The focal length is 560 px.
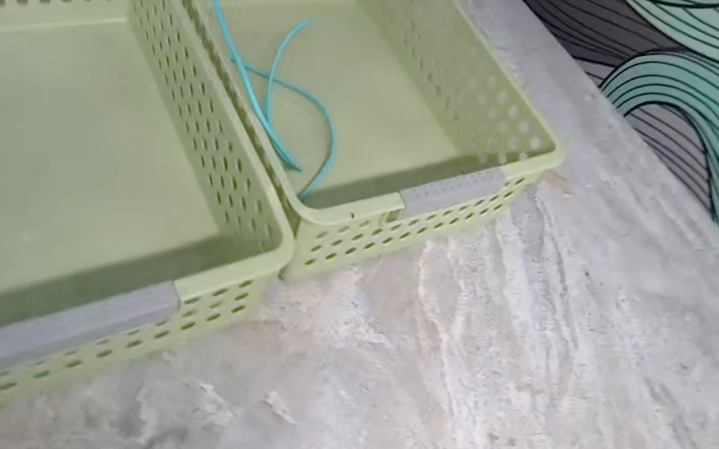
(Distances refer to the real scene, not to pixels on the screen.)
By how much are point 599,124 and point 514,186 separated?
0.731 ft

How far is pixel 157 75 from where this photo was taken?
16.85 inches

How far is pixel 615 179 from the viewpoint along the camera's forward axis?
21.11 inches

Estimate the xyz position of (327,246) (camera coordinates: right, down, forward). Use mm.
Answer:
(-20, 14, 350)

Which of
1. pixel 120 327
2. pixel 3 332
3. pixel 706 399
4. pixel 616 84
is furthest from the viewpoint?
pixel 616 84

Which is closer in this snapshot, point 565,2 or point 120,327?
point 120,327

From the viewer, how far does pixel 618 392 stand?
40.1cm

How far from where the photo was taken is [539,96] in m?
0.576

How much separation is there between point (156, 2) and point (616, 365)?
1.347ft

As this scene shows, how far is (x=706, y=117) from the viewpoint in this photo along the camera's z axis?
59.8 centimetres

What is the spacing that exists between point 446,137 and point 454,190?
158 mm

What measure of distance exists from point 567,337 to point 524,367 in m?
0.050

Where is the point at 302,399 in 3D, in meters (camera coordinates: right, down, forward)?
(-0.034, 0.099, 0.331)

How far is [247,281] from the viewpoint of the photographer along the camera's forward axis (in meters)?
0.301

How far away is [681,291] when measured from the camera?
47.7 centimetres

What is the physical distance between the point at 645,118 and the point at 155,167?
1.789ft

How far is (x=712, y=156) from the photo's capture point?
602 mm

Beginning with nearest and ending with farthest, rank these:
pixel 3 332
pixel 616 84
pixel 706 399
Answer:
pixel 3 332 → pixel 706 399 → pixel 616 84

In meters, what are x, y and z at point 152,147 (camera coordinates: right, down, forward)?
(-0.145, -0.049, 0.397)

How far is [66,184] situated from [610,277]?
1.357 ft

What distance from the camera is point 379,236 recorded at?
0.372m

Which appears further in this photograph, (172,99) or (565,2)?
(565,2)

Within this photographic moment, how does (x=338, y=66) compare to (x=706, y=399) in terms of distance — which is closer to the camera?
(x=706, y=399)
